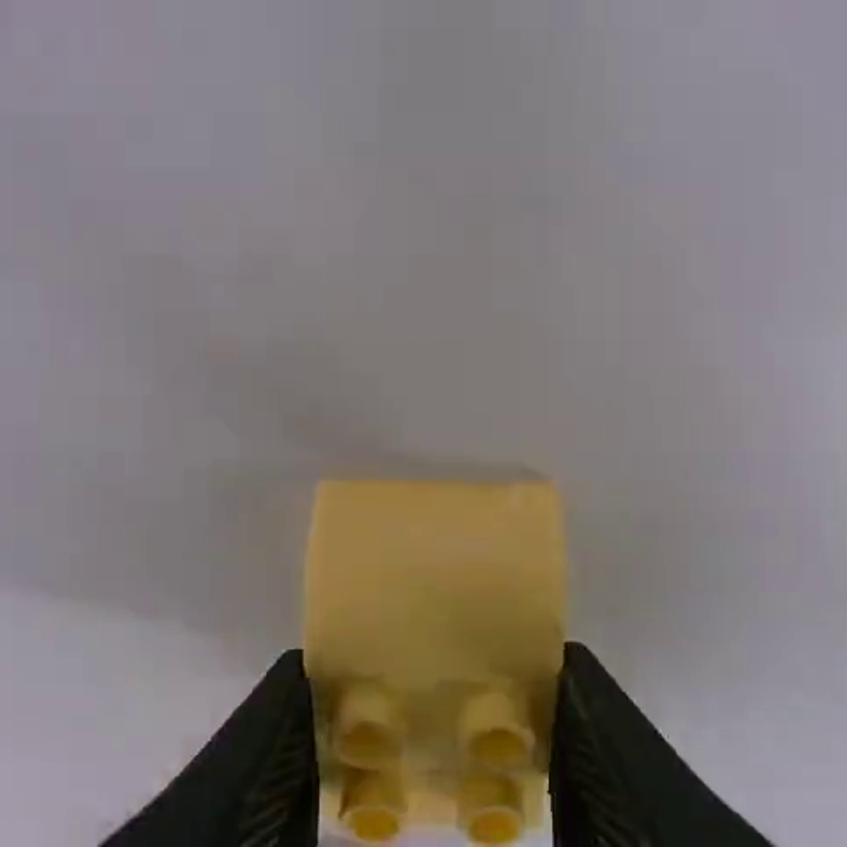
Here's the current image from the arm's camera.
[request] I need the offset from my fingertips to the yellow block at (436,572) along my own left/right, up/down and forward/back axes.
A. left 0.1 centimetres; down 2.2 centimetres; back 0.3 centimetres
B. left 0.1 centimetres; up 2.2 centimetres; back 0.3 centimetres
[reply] B
